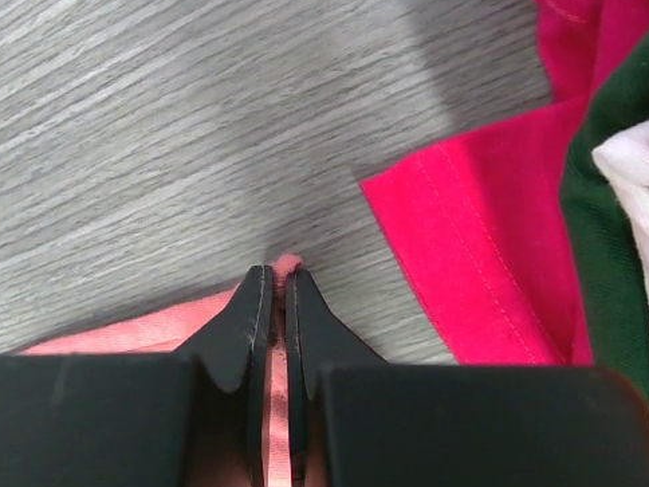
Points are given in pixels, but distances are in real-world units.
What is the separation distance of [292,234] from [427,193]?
3.8cm

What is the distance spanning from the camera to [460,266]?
0.140m

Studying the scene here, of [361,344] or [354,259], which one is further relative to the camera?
[354,259]

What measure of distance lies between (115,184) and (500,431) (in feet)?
0.465

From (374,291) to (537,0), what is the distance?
8.2 centimetres

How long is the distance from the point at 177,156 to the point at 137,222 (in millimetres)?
25

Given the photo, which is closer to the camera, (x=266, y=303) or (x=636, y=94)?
(x=636, y=94)

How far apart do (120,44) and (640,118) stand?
0.124 meters

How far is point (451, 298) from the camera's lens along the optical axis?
0.144 metres

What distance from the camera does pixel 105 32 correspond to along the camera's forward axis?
13.8 cm

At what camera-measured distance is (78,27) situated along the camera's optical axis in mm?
139

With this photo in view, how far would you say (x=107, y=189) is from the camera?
0.499 ft

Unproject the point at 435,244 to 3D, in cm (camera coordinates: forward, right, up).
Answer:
(14.0, 2.9, 0.0)

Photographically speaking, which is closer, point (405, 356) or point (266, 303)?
point (266, 303)

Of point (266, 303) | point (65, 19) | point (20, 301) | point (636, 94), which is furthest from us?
point (20, 301)

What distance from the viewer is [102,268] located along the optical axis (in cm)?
16.1

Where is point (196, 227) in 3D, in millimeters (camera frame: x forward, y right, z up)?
(152, -38, 5)

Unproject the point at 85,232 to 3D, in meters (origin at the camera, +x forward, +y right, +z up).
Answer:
(0.158, -0.074, 0.003)

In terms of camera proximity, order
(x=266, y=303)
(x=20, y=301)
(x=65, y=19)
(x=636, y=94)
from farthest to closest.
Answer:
(x=20, y=301), (x=65, y=19), (x=266, y=303), (x=636, y=94)

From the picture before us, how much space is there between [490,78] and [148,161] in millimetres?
95

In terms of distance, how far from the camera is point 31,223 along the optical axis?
159mm

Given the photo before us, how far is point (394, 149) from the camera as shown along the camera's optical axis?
13.7 centimetres

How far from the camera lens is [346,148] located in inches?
5.48
